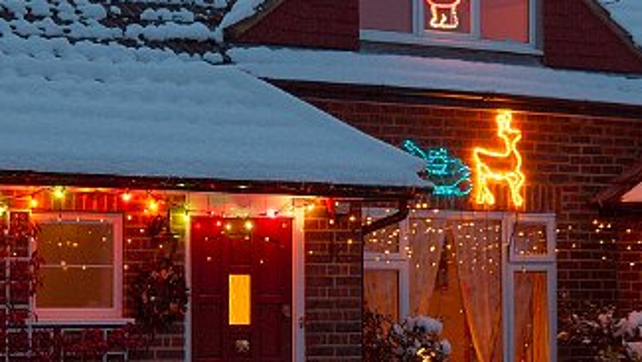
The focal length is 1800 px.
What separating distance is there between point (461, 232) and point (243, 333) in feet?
9.40

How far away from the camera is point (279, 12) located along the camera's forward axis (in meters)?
15.6

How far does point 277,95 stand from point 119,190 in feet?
6.48

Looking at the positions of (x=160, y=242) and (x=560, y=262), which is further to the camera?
(x=560, y=262)

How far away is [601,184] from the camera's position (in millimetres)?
17158

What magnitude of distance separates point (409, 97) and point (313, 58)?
3.14ft

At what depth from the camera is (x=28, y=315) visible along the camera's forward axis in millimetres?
13281

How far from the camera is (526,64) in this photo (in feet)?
55.1

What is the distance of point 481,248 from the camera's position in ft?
54.4

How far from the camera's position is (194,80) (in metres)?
14.7

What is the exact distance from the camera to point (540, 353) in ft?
55.2

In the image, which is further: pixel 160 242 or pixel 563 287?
pixel 563 287

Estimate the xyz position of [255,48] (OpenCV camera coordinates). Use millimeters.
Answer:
(-560, -1138, 15480)

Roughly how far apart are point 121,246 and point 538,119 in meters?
4.71

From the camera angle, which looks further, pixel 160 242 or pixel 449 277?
pixel 449 277

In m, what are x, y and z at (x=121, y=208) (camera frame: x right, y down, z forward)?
(-1.54, 0.21, 13.84)

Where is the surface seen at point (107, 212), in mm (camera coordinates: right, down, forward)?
(-1639, 243, 13802)

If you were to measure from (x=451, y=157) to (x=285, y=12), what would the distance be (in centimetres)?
204

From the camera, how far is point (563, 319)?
16.9 m

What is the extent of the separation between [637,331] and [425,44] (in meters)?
3.19

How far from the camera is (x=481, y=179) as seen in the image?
1643cm
